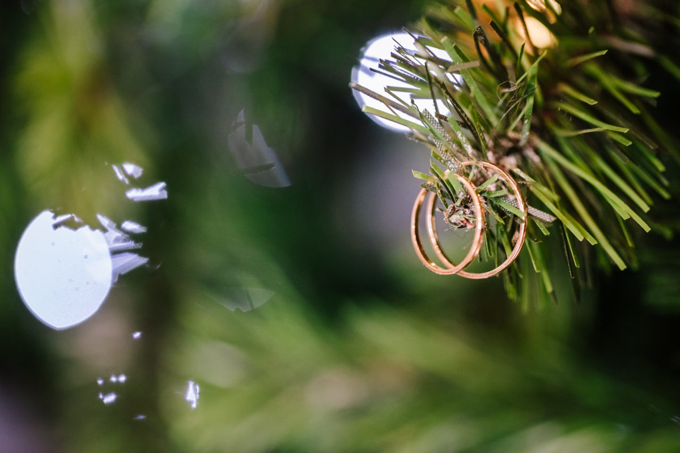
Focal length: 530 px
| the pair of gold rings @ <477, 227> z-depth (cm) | 8.9 |
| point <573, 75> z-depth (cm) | 10.7 |
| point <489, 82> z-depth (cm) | 10.2 |
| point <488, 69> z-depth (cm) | 10.1 |
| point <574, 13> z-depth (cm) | 10.8 |
